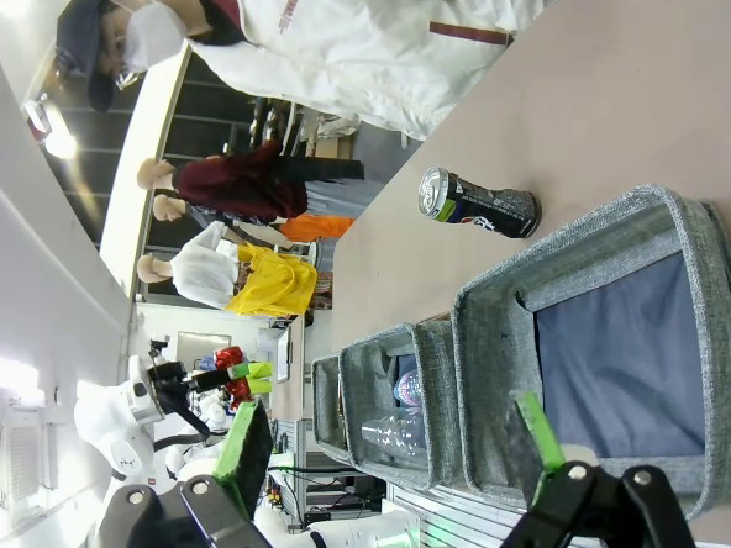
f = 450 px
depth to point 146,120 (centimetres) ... 523
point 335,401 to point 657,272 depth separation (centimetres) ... 78
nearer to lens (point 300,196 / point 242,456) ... point 242,456
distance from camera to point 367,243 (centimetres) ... 105
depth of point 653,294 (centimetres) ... 32
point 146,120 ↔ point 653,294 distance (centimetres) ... 617
